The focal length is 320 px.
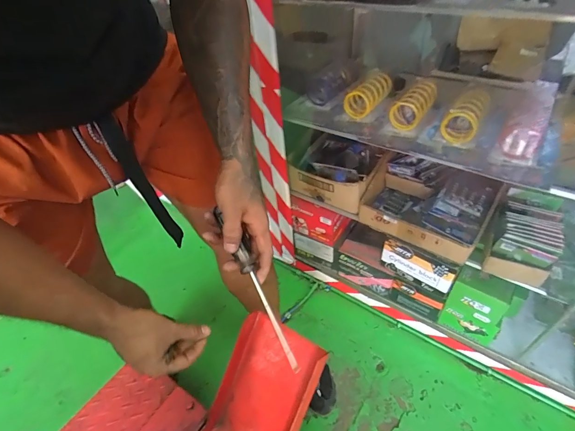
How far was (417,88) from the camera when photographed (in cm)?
67.3

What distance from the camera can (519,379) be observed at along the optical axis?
2.519ft

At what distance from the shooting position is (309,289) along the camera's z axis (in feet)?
3.424

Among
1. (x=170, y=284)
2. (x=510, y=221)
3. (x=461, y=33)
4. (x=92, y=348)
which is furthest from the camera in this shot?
(x=461, y=33)

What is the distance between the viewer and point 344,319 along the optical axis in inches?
38.15

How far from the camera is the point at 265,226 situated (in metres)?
0.431

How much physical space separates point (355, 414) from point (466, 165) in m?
0.620

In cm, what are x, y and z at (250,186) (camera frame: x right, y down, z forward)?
(-4.8, -3.8, 41.8)

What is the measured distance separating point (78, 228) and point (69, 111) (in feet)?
0.628

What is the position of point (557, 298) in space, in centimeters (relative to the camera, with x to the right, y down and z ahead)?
(51.6, 15.8, 61.6)

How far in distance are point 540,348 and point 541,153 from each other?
494mm

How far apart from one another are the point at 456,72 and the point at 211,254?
52.76 inches

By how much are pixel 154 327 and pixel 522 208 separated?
668mm

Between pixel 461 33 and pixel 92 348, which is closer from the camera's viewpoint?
pixel 92 348

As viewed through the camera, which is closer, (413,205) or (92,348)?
(413,205)

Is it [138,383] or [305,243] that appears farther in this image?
[305,243]

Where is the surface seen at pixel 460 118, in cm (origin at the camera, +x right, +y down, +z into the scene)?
(32.0, -18.0, 59.6)

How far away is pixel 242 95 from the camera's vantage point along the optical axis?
1.368 feet

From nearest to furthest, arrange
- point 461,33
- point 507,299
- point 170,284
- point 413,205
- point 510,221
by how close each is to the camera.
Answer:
1. point 510,221
2. point 507,299
3. point 413,205
4. point 170,284
5. point 461,33

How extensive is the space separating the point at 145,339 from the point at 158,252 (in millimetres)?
851

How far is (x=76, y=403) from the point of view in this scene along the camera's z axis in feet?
2.796

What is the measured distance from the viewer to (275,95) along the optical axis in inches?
26.45

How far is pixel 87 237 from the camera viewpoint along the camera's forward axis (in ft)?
1.677
